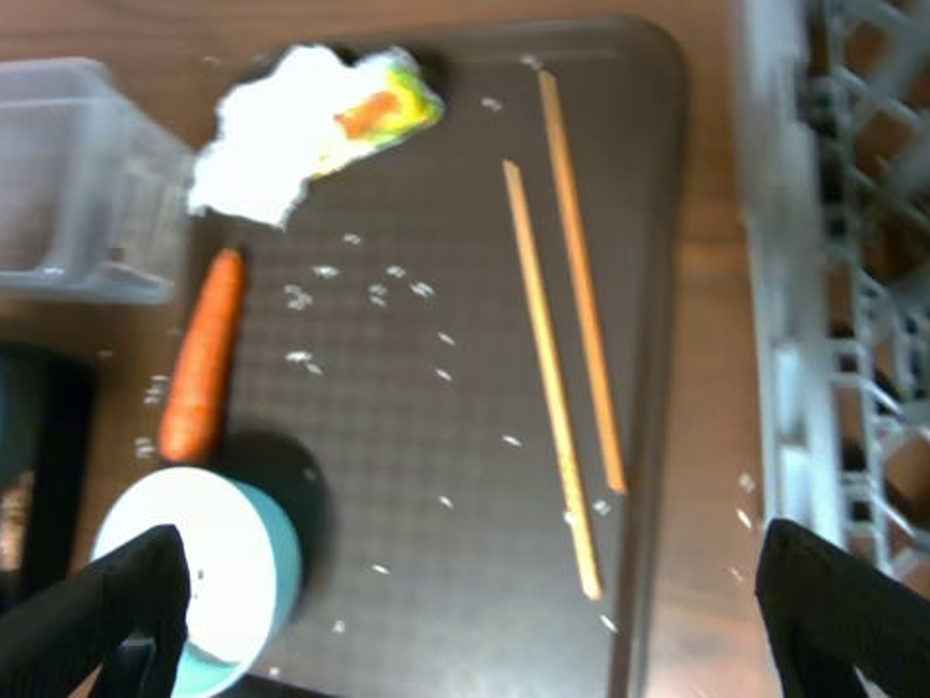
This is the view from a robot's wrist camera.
The approach depth from the fingertips to the carrot at column 198, row 359 is about 27.2 cm.
To line the gripper up with the carrot at column 198, row 359, it needs to move 17.3 cm left.
